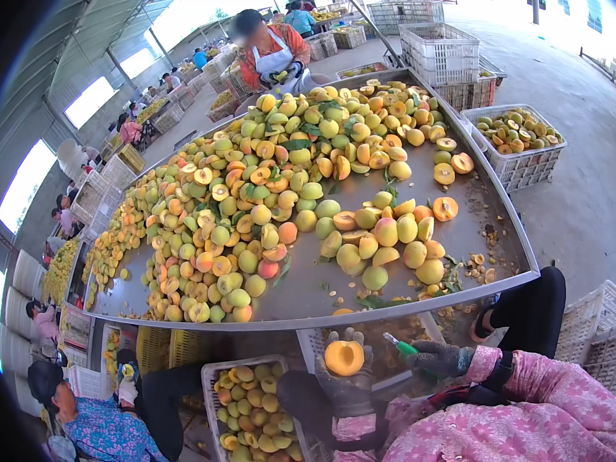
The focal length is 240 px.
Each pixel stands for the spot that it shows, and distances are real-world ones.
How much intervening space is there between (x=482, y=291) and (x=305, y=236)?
1.521ft

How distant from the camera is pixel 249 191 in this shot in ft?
2.233

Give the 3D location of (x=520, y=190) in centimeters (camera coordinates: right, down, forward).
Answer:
(106.9, -22.3, 83.4)

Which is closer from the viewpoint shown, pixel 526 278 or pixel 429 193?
pixel 526 278

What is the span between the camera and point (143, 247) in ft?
3.338

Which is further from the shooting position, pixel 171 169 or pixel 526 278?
pixel 171 169

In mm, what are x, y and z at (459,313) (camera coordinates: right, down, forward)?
(554, 308, 706)

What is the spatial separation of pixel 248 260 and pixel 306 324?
0.260m

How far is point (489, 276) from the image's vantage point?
0.404m

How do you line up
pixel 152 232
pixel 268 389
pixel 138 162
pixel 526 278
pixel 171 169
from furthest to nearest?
pixel 138 162 → pixel 171 169 → pixel 152 232 → pixel 268 389 → pixel 526 278

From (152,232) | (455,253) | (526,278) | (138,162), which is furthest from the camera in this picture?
(138,162)

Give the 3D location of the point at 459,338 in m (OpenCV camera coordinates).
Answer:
(0.517, 0.378, 0.641)

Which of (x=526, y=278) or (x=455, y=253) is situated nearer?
(x=526, y=278)

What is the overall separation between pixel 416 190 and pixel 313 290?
386 mm

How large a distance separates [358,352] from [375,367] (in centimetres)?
26.2

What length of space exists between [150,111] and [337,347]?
15.647 feet

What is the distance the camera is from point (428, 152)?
663 mm

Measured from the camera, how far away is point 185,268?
0.692m

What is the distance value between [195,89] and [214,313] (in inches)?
189.37

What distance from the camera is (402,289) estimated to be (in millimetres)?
482

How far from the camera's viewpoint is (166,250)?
30.83 inches

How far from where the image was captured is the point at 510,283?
347mm

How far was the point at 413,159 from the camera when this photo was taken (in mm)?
666
